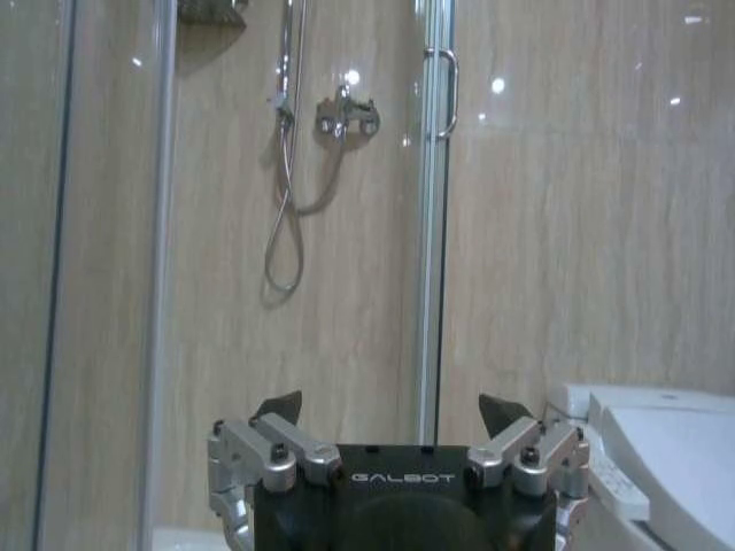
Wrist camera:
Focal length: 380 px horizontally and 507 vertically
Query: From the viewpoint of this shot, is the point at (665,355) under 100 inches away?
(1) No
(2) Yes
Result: (2)
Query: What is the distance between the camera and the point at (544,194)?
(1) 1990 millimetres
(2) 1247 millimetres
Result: (2)
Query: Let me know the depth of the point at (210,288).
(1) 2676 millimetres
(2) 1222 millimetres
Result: (2)
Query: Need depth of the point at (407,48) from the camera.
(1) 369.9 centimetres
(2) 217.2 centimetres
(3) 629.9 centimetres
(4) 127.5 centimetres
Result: (4)
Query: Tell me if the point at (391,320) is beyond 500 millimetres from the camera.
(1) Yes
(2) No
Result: (1)
